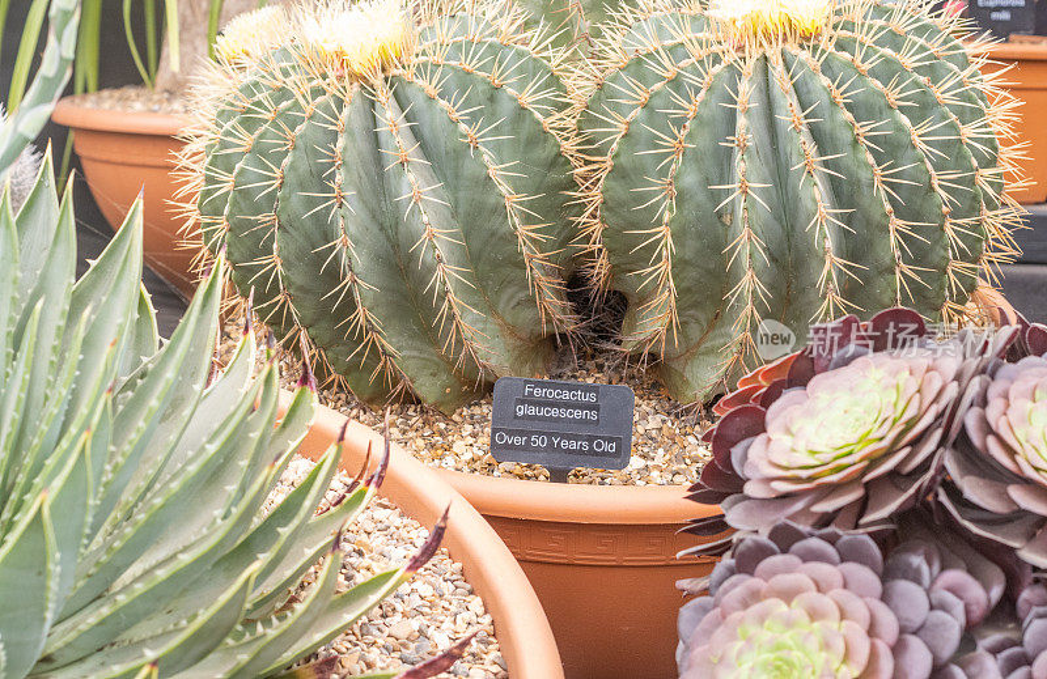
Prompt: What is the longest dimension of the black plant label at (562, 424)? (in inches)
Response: 3.6 in

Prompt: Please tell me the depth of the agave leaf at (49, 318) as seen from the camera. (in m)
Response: 0.742 m

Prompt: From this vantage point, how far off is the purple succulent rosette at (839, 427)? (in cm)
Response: 70.3 cm

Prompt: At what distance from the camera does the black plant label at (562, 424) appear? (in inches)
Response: 40.0 in

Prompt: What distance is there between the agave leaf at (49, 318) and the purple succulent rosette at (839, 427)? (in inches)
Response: 14.5 in

